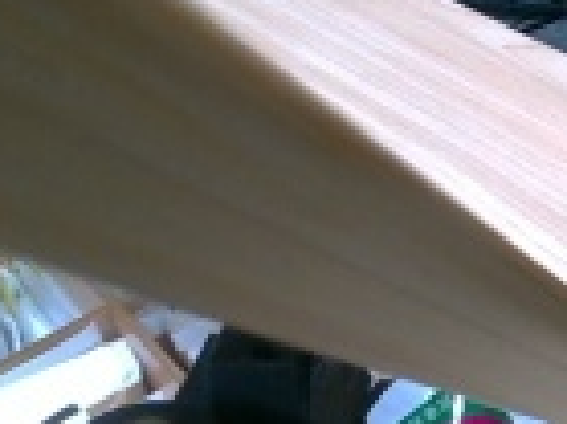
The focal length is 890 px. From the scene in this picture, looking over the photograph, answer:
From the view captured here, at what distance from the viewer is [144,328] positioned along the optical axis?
0.25 metres

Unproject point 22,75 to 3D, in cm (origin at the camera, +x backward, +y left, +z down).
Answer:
(-4.4, 1.2, -0.6)

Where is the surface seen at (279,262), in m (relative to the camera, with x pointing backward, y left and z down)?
(-0.059, 0.000, 0.003)

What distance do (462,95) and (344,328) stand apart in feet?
1.29

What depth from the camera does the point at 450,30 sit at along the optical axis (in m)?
0.49

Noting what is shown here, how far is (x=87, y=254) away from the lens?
0.170 feet

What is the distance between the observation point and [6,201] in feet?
0.16

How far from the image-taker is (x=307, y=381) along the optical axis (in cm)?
7.5

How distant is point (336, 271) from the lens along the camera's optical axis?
63mm

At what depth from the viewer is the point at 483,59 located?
18.39 inches

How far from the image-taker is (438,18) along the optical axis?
1.642 feet

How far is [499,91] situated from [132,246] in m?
0.41

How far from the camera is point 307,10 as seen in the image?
1.685ft

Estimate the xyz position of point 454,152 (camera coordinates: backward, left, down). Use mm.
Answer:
(-408, -81, -28)
